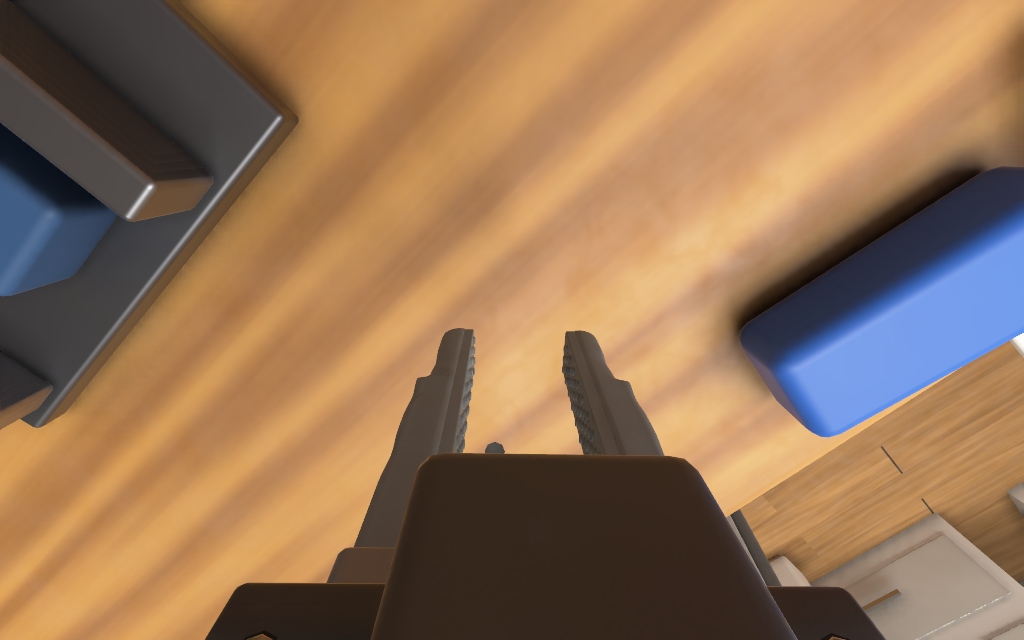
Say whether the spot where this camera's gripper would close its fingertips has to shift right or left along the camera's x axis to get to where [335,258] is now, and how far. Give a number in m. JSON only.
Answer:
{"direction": "left", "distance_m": 0.091}

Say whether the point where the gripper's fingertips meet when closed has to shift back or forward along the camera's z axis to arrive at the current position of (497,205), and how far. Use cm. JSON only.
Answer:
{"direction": "forward", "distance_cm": 4.4}

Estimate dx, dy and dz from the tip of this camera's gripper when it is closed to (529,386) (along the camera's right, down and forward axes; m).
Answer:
(0.007, 0.026, 0.081)

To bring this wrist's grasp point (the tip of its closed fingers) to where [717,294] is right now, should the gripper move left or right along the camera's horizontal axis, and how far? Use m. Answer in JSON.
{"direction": "right", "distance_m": 0.104}

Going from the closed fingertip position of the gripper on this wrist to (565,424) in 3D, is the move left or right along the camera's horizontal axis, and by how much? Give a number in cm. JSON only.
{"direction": "right", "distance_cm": 2.9}

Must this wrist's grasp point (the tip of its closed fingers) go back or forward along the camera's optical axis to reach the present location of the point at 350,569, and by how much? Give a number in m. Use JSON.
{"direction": "back", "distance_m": 0.101}

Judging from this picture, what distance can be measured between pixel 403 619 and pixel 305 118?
0.711ft

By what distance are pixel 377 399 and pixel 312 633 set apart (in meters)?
0.207

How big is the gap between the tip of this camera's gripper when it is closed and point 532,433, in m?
0.109

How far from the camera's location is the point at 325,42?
18.7 centimetres

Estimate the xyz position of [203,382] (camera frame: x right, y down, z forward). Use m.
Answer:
(-0.171, 0.035, 0.245)

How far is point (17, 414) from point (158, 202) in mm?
145

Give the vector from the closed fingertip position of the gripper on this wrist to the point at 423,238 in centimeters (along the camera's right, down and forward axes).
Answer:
(-4.6, -5.1, 5.0)

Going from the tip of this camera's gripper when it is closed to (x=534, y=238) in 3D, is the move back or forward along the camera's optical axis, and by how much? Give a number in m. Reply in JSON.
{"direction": "forward", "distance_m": 0.050}

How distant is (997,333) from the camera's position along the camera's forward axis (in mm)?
192

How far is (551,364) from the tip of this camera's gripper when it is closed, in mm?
80

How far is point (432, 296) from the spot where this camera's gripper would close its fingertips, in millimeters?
78

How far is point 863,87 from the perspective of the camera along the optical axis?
0.196m

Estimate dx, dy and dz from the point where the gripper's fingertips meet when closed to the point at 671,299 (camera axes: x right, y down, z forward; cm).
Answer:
(8.1, -2.2, 6.3)

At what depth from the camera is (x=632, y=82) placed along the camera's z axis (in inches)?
7.64
